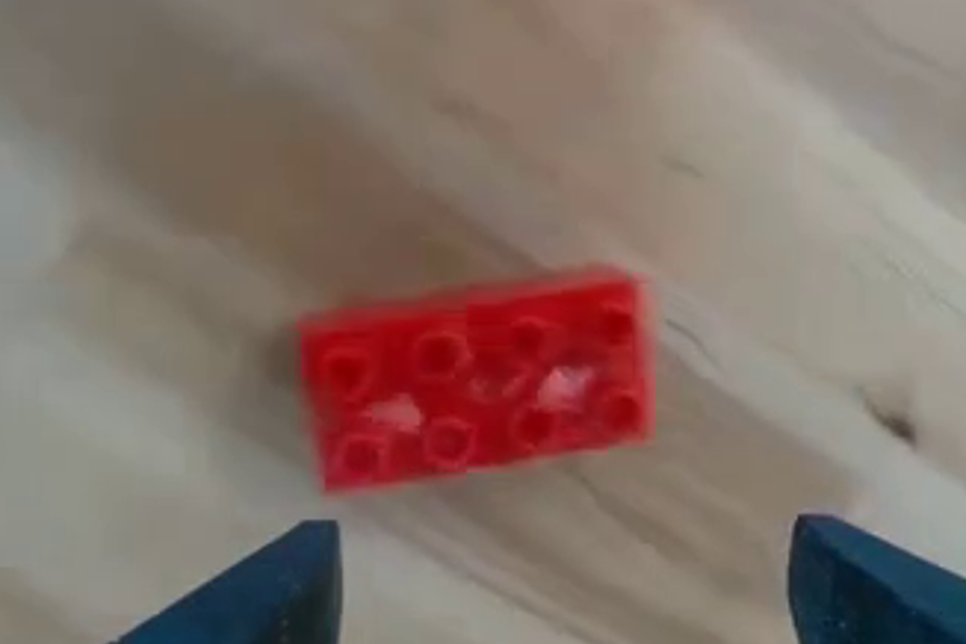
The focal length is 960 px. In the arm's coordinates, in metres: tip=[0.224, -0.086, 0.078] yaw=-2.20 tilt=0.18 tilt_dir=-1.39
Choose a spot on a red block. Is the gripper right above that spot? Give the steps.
Red block: pixel (474, 376)
Spot straight below the gripper: (490, 401)
Gap right in the picture: about -0.004 m
Gap up in the picture: about 0.005 m
Picture right, in the arm's axes = (cos(yaw), sin(yaw)) = (cos(-2.20), sin(-2.20)) = (-0.589, -0.808)
Picture up, in the arm's axes = (-sin(yaw), cos(yaw)) = (0.808, -0.589)
Move = gap right * picture right + gap up * picture up = -0.004 * (-0.589, -0.808) + 0.005 * (0.808, -0.589) = (0.006, 0.000) m
Target = tip + move = (0.224, -0.086) + (0.006, 0.000) = (0.230, -0.086) m
Length of the move = sqrt(0.006^2 + 0.000^2) = 0.006 m
Lined up (within 0.02 m)? 0.006 < 0.02, so yes
